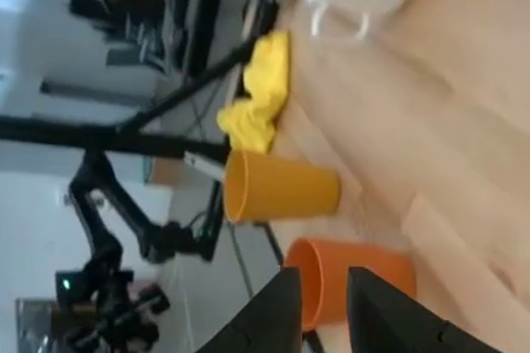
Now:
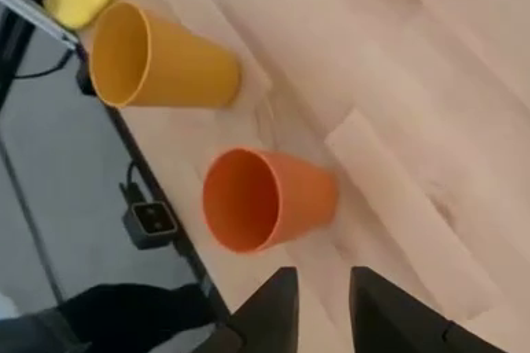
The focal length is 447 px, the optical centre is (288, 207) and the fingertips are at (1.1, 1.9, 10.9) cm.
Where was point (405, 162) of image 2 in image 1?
[463, 233]
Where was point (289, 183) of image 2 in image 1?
[337, 261]
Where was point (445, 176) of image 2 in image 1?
[499, 240]
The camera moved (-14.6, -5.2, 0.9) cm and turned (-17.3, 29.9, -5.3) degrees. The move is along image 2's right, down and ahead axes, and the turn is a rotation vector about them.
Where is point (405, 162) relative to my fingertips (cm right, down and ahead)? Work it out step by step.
Match in image 1: (463, 233)
Lens distortion: small
With the camera's turn undone = (463, 233) rotated by (17.3, -29.9, 5.3) degrees = (224, 100)
Parallax in x = 224 − 405 = -181 px
Pixels from centre = 224 − 288 = -64 px
Depth = (focal length × move right − pixels from centre × move ahead) ÷ parallax = (447 × (-14.6) − (-64) × 0.9) ÷ (-181) = (-6526.2 − (-57.6)) ÷ (-181) = -6468.6 ÷ (-181) = 35.7 cm
Right of the camera = (x − centre x) × depth ÷ focal length = (405 − 288) × 35.7 ÷ 447 = 9.3 cm
Down from the camera = (y − centre y) × depth ÷ focal length = (162 − 207) × 35.7 ÷ 447 = -3.6 cm
Offset = (right, down, depth) − fingertips = (9.3, -3.6, 35.7) − (1.1, 1.9, 10.9) = (8.2, -5.5, 24.8) cm
Is that point where the fingertips would close? no
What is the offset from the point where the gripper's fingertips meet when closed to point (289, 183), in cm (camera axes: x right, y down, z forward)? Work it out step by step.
Match in image 1: (337, 261)
Lens distortion: small
With the camera's turn undone = (337, 261) rotated by (17.3, -29.9, 5.3) degrees = (91, 113)
Parallax in x = 91 − 289 = -198 px
Pixels from centre = 91 − 288 = -197 px
Depth = (focal length × move right − pixels from centre × move ahead) ÷ parallax = (447 × (-14.6) − (-197) × 0.9) ÷ (-198) = (-6526.2 − (-177.3)) ÷ (-198) = -6348.9 ÷ (-198) = 32.1 cm
Right of the camera = (x − centre x) × depth ÷ focal length = (289 − 288) × 32.1 ÷ 447 = 0.1 cm
Down from the camera = (y − centre y) × depth ÷ focal length = (183 − 207) × 32.1 ÷ 447 = -1.7 cm
Offset = (right, down, depth) − fingertips = (0.1, -1.7, 32.1) − (1.1, 1.9, 10.9) = (-1.0, -3.6, 21.2) cm
Is that point where the fingertips would close? no
